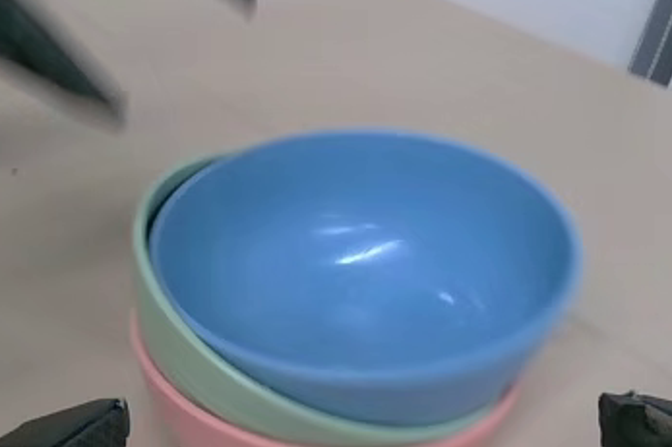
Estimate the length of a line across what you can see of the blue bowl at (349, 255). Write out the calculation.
True size: about 13.3 cm
Opposite edges: (193, 178), (535, 348)
Apparent size = sqrt((535 - 193)^2 + (348 - 178)^2) = 382 px
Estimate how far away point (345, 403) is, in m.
0.208
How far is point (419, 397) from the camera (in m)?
0.210
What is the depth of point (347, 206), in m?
0.313
